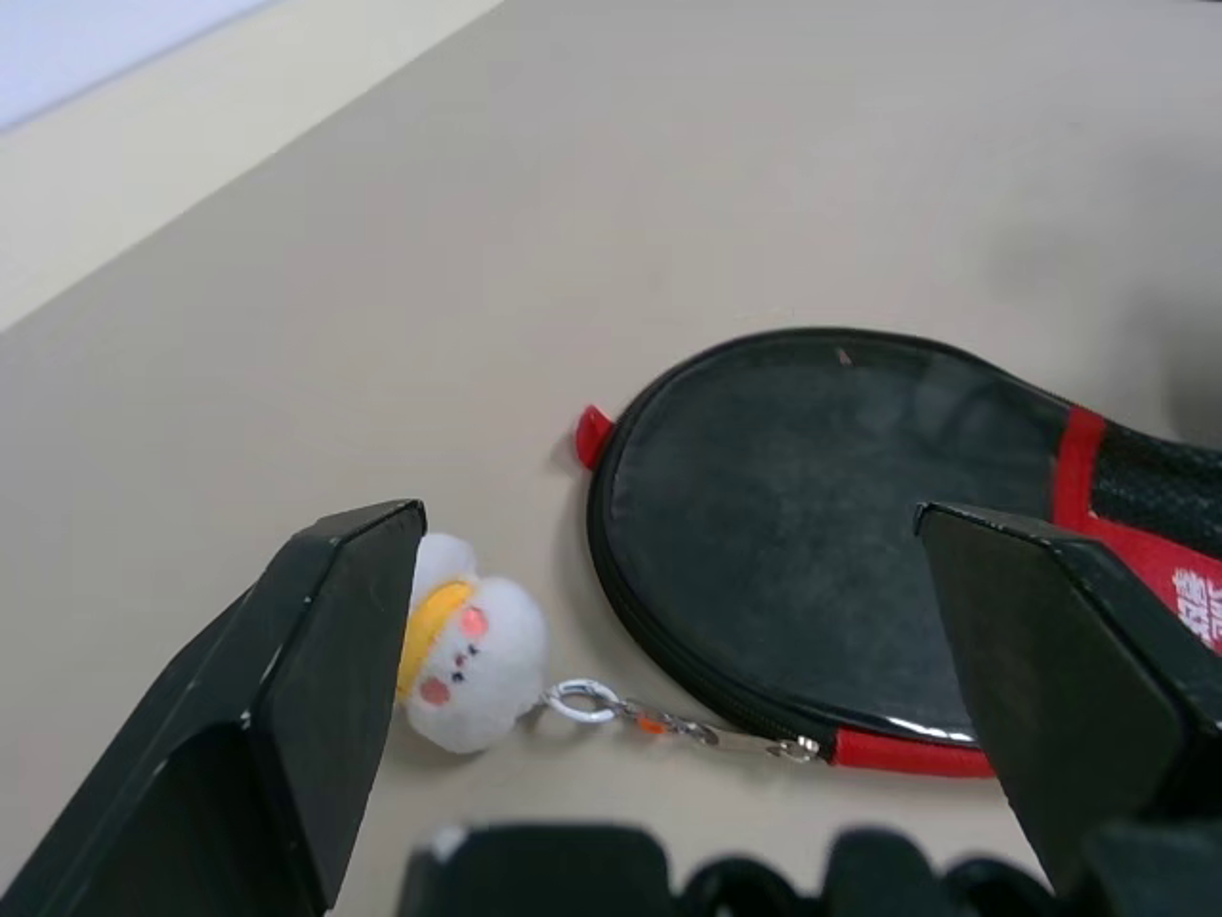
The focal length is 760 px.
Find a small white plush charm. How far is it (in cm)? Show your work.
Position in the image: (472, 667)
Edges: (459, 752), (487, 577)
Span in pixels = sqrt((487 - 459)^2 + (752 - 577)^2) = 177 px
Actual span ≈ 4.7 cm
Distance = focal length * actual span / span in pixels = 760 * 4.7 / 177 = 20.2 cm
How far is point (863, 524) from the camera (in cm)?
24.3
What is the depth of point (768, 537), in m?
0.24
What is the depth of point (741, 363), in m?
0.29
